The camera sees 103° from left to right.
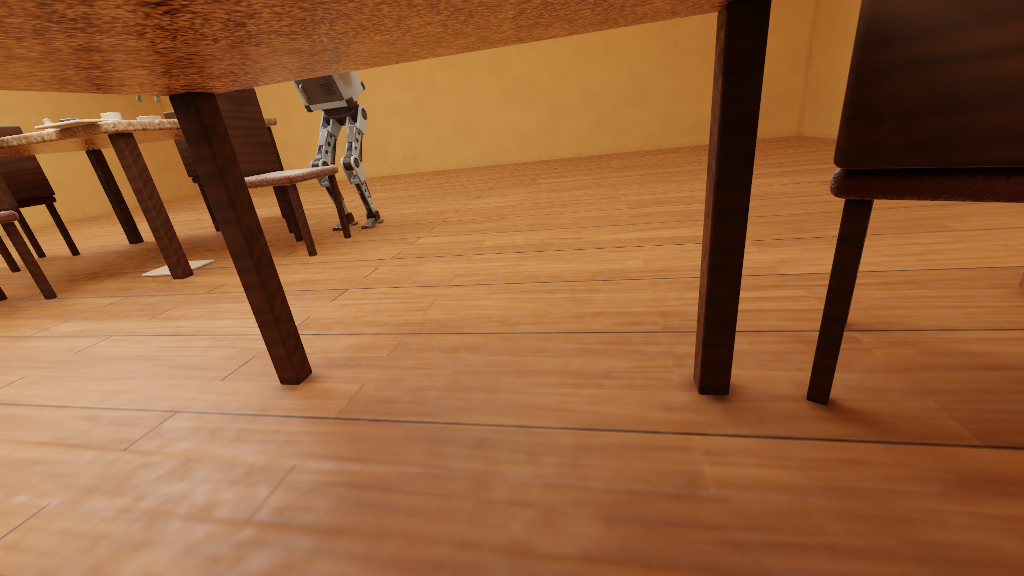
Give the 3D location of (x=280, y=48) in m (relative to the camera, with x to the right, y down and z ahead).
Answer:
(-0.314, -0.325, 0.552)

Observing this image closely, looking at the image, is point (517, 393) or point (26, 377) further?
point (26, 377)

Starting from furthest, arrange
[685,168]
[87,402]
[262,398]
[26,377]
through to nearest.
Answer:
1. [685,168]
2. [26,377]
3. [87,402]
4. [262,398]

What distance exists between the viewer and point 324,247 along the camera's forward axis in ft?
8.080

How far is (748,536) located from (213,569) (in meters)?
0.790

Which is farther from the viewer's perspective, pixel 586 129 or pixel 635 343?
pixel 586 129

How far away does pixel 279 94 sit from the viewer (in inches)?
249.67

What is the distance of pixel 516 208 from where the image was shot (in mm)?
2907

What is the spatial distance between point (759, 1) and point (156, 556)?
1248 mm

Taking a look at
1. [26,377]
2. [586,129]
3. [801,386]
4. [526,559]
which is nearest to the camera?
[526,559]

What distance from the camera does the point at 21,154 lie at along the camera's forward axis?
2595 mm

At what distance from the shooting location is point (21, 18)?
1.127 feet

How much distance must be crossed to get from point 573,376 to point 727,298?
1.249ft

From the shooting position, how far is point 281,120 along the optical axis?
650.1cm

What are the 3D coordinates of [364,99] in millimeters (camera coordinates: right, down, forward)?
(-2221, -2838, 6128)

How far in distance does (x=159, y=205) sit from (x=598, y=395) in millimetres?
2362

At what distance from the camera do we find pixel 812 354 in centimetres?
94.3

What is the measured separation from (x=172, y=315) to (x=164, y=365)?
20.73 inches

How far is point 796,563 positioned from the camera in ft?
1.749

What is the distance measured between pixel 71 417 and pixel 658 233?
2.137 m

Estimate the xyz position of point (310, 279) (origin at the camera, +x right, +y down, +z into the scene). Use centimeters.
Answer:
(-94.2, -4.0, 190.3)

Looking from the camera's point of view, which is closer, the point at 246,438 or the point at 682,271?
the point at 246,438

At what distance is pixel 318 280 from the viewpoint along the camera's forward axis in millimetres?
1876
